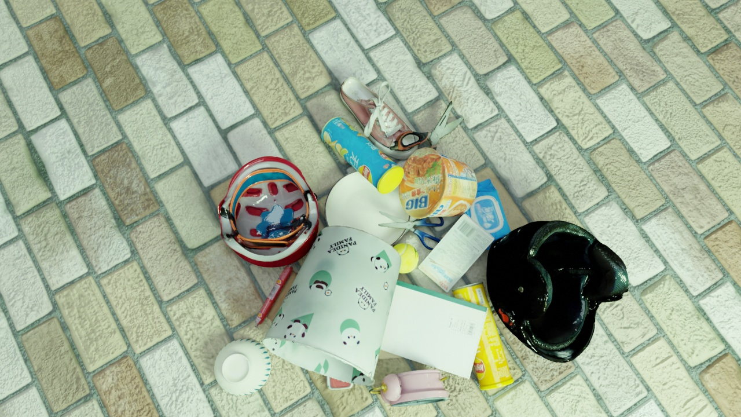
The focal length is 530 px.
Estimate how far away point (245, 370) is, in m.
1.070
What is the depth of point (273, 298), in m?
1.134
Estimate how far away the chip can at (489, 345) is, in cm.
111.2
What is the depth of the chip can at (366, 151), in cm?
117.7
